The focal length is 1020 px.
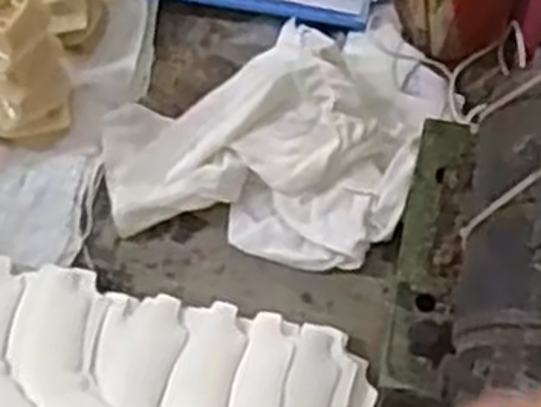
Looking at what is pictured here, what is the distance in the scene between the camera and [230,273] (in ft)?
1.96

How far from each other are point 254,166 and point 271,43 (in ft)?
0.29

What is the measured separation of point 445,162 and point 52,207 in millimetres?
232

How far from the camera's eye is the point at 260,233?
0.60 metres

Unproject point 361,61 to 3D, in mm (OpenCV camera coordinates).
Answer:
(57, -89, 636)

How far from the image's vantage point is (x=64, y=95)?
61.7cm

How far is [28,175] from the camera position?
2.030ft

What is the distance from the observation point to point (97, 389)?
0.55 meters

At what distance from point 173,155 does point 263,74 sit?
71 millimetres

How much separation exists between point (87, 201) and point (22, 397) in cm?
12.1

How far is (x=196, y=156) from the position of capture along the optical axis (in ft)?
1.97

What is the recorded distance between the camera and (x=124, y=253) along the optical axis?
60.7 centimetres

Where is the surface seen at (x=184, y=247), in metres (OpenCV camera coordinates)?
(-0.050, 0.025, 0.608)

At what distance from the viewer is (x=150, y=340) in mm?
564

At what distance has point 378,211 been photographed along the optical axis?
58.3 centimetres

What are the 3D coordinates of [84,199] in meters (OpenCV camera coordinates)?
(-0.108, -0.003, 0.611)

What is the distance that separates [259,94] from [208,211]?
7.6cm
